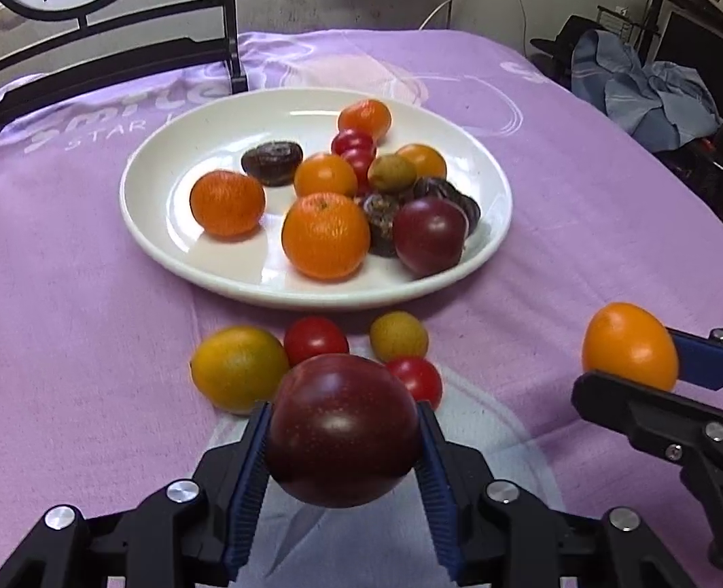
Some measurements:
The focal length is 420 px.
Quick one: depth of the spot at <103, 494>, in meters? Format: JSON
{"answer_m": 0.139}

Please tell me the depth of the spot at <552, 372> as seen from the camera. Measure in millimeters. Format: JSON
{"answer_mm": 202}

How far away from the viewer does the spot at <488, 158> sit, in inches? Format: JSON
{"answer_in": 11.1}

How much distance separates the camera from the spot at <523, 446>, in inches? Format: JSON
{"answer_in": 6.8}

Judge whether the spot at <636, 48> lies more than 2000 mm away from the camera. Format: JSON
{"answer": false}

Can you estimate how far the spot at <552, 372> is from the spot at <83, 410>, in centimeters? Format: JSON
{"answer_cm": 23.8}

